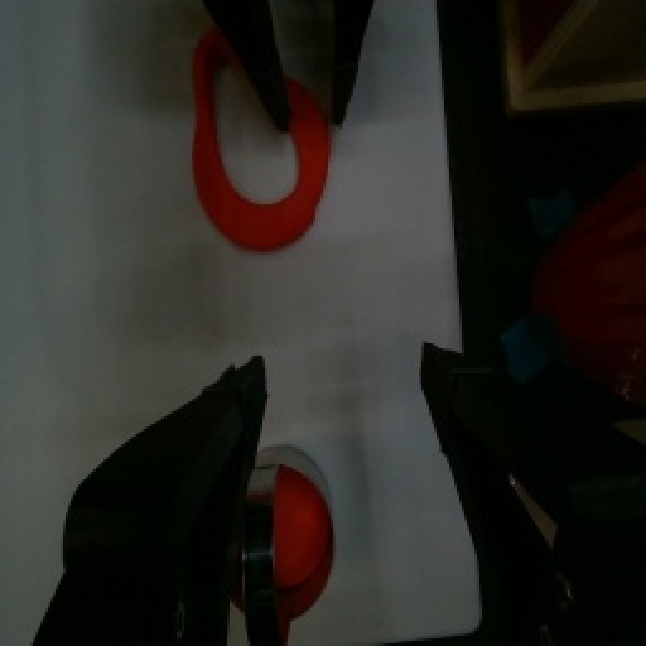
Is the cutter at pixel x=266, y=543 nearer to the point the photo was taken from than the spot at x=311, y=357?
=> Yes.
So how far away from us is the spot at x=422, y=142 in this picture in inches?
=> 8.5
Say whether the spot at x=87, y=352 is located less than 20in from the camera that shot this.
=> Yes.
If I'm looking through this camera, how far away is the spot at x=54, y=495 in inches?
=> 8.3
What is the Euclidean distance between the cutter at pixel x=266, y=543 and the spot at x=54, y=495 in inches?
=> 5.6
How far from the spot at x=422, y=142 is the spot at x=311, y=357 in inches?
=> 4.2
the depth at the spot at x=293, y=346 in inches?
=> 8.4
